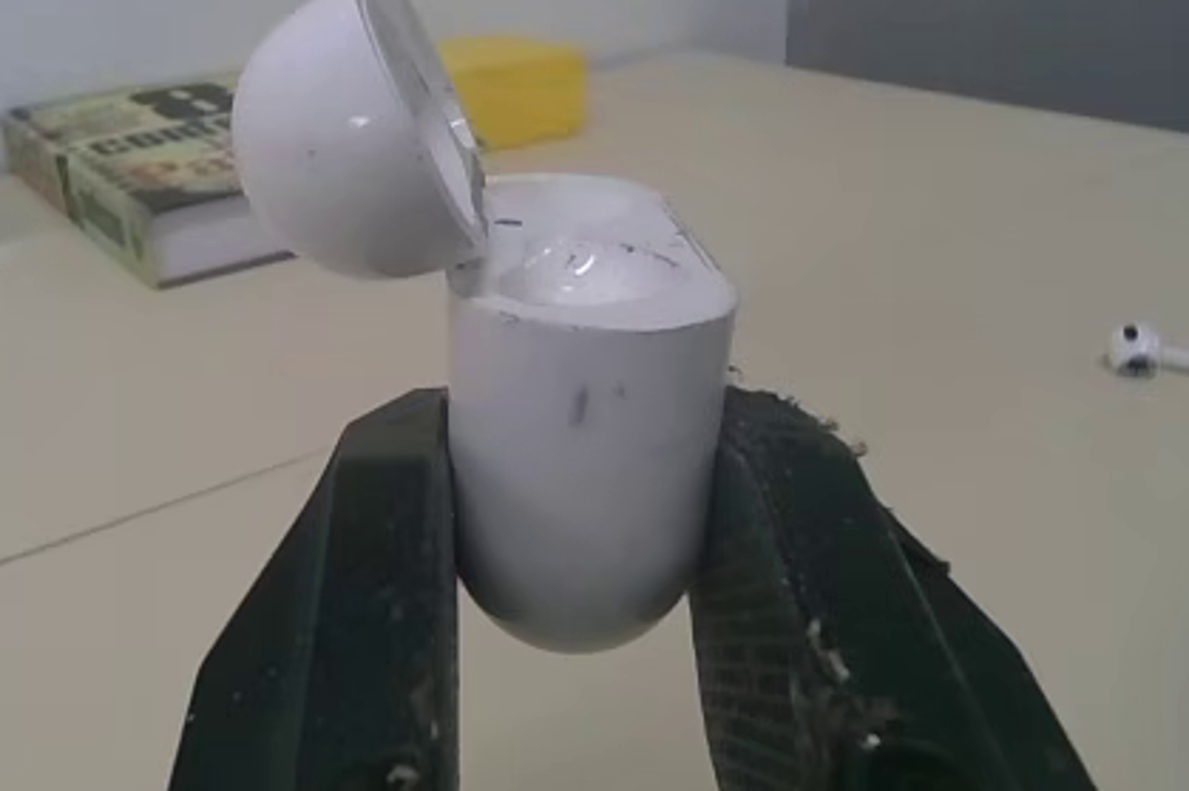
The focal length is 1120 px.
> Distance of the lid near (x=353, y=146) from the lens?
7.1 cm
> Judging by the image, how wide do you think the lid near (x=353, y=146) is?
1.7 cm
